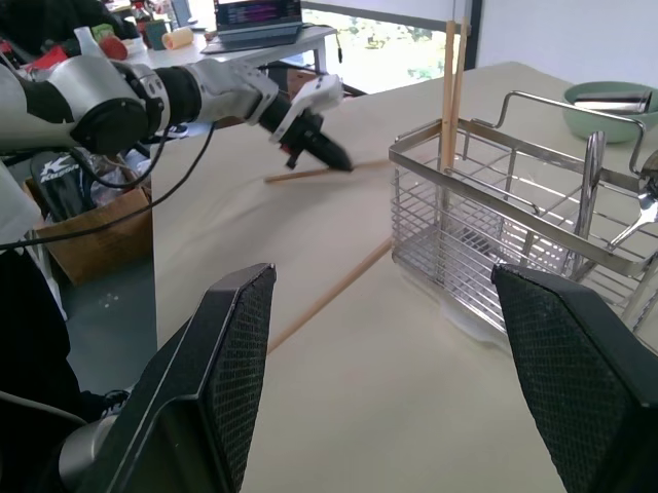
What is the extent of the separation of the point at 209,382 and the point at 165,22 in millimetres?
1655

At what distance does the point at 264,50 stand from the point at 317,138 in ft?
2.707

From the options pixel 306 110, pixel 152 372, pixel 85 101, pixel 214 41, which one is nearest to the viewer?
pixel 152 372

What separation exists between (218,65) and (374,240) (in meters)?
0.266

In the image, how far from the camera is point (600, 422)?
0.199 feet

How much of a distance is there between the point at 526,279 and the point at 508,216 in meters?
0.181

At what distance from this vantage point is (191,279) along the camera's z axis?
0.450 m

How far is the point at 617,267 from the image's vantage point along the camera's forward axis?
218 mm

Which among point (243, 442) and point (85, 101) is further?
point (85, 101)

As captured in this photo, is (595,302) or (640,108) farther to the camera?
(640,108)

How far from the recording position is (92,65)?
0.346m

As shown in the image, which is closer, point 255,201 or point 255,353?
point 255,353

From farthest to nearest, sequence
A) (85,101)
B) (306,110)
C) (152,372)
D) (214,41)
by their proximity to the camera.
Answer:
(214,41) > (306,110) > (85,101) > (152,372)

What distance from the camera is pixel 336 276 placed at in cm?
42.4

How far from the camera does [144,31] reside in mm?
1387

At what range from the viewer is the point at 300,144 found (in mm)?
509

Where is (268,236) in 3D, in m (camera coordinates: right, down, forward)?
(-0.067, -0.012, 0.489)

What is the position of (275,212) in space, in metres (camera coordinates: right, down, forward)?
(-0.064, -0.045, 0.526)

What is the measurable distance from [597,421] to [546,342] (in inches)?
0.66

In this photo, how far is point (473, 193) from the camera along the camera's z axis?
276mm

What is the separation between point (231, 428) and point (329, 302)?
33.4cm

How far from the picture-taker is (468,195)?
28.4 cm

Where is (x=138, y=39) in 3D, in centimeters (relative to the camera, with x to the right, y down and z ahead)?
(-71.5, -79.7, 153.4)
